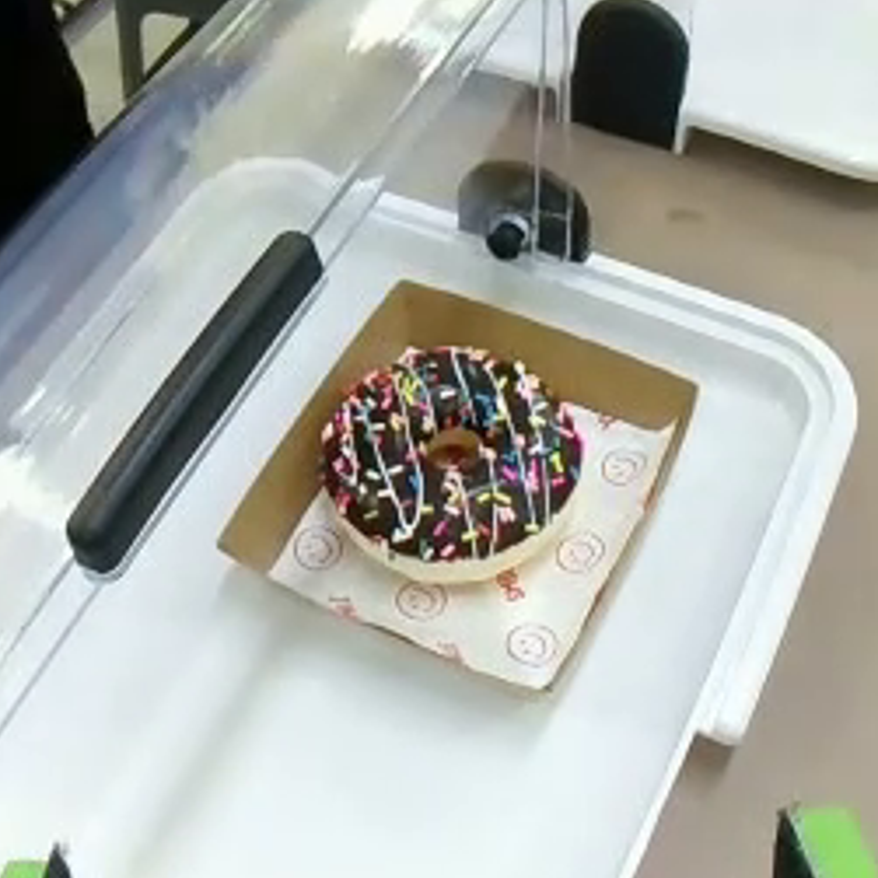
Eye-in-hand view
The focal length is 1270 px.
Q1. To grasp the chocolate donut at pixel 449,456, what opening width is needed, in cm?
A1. 8.7 cm

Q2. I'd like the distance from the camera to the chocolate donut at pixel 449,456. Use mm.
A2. 447 mm

